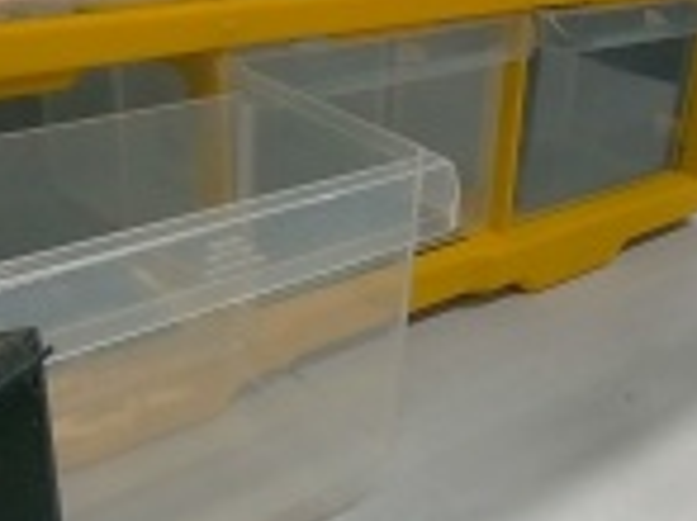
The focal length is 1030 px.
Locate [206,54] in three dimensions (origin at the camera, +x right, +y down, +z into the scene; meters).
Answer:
(-0.037, -0.054, 0.275)

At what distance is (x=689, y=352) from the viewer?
36.2 centimetres

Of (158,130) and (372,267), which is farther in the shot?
(158,130)

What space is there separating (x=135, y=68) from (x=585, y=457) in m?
0.167

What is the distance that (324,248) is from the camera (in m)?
0.199

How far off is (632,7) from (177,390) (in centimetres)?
26.0

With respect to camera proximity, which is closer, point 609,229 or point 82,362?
point 82,362

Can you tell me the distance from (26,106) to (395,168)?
0.100 m

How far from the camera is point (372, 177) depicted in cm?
20.5

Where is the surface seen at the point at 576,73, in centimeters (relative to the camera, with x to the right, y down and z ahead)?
(8.7, -7.1, 38.9)

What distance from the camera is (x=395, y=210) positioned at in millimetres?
209

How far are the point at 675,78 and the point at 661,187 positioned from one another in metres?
0.047

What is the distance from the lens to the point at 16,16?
0.250 m

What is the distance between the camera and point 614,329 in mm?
374

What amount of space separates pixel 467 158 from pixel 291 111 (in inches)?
4.86

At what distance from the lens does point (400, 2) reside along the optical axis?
1.016 ft

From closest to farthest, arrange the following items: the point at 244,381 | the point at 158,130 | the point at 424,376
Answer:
the point at 244,381, the point at 158,130, the point at 424,376

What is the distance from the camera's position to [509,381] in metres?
0.338

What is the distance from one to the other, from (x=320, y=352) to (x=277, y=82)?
0.077 meters

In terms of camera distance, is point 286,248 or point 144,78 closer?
point 286,248

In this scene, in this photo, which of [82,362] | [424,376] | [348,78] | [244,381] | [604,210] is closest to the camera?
[82,362]

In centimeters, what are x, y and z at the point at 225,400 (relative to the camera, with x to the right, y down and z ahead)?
(-2.5, 2.9, 21.4)

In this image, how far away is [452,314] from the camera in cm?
37.8
